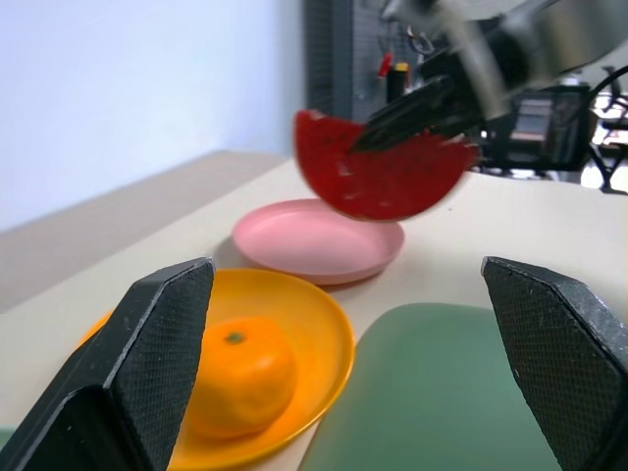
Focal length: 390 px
> Of the two, the spot at (198, 223) and the spot at (196, 248), which is closest to the camera?
spot at (196, 248)
> How much larger is the depth of the spot at (575, 39) than that of the spot at (602, 308) in cm? Number only.
17.9
> Give the depth of the spot at (441, 136) relative to the camera. Give it in cm. Number only.
29.2
> Ranking the spot at (17, 267) and the spot at (85, 231) by distance from the camera, which comes out farther?
spot at (85, 231)
> So how far is the spot at (196, 248) from the spot at (198, 223) in cm? Number only.
7.9
